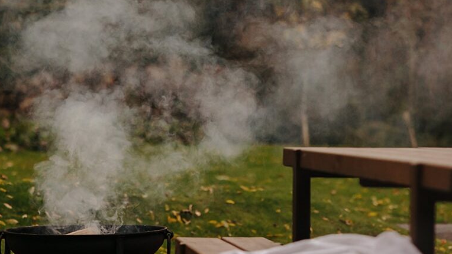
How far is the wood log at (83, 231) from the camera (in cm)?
425.4
